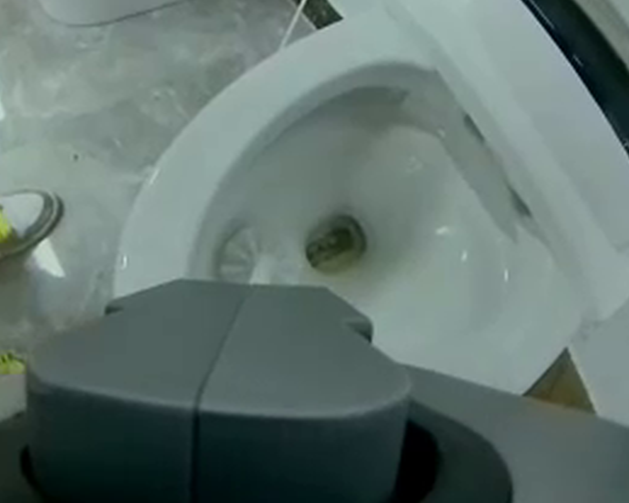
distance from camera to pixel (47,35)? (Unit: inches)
22.7

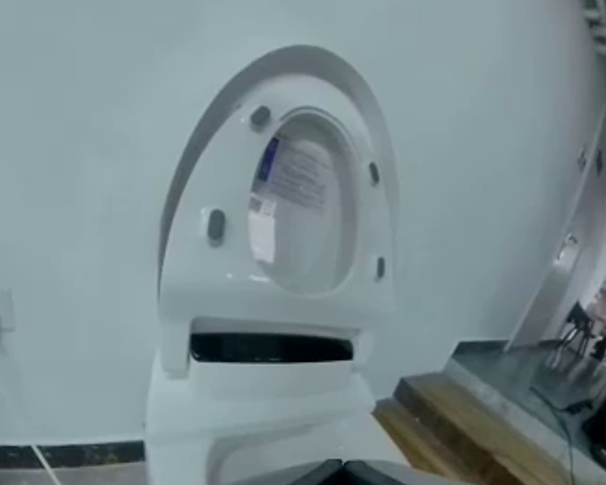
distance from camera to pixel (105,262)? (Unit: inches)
18.7

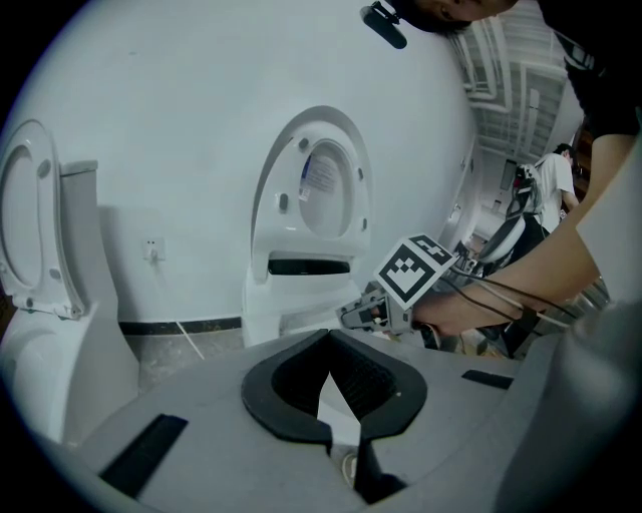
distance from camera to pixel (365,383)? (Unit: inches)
2.6

